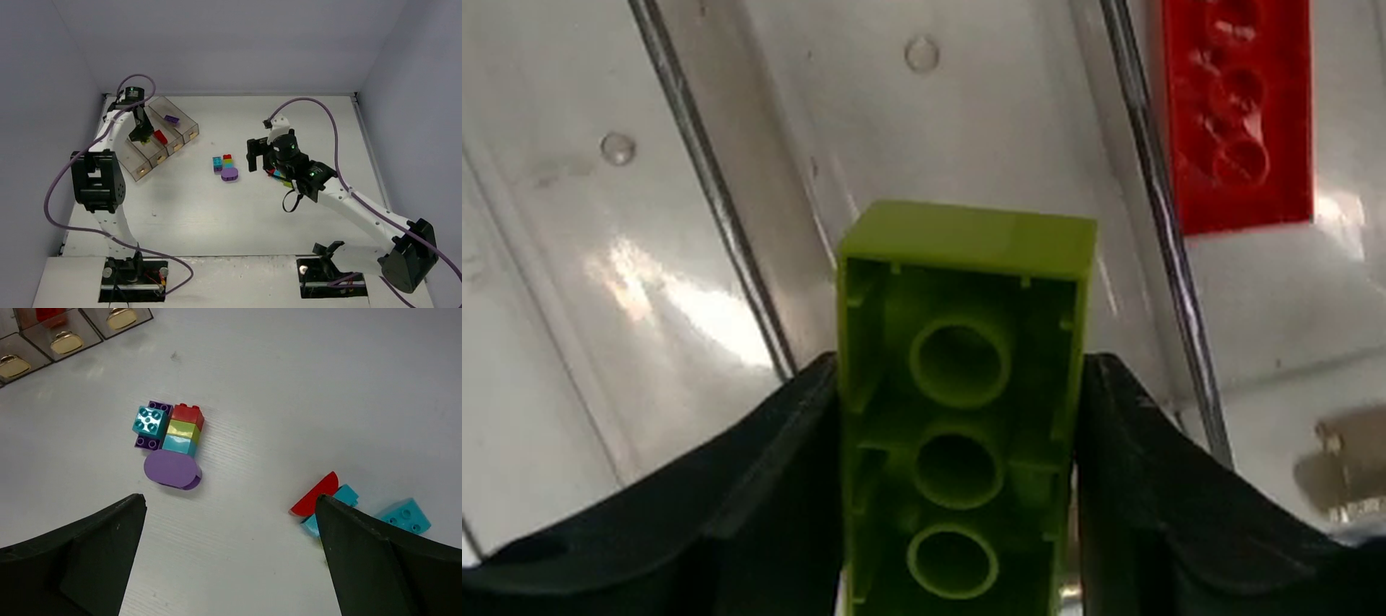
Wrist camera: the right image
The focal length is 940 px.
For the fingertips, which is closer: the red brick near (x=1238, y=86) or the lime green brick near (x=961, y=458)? the lime green brick
